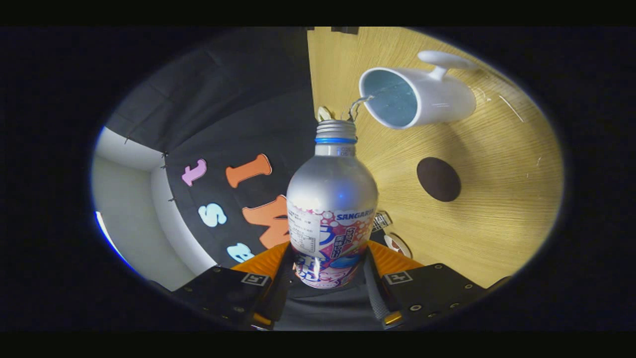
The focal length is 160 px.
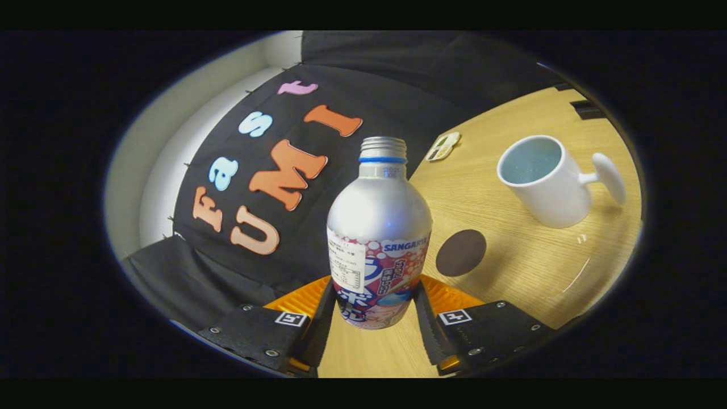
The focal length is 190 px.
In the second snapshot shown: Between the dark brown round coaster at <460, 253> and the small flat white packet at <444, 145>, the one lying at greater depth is the small flat white packet.
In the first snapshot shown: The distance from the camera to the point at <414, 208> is 287 mm.
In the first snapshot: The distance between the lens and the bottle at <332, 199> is 90 mm.
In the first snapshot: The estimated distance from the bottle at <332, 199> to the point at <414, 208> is 270 mm.
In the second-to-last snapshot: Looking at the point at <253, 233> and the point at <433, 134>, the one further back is the point at <253, 233>.
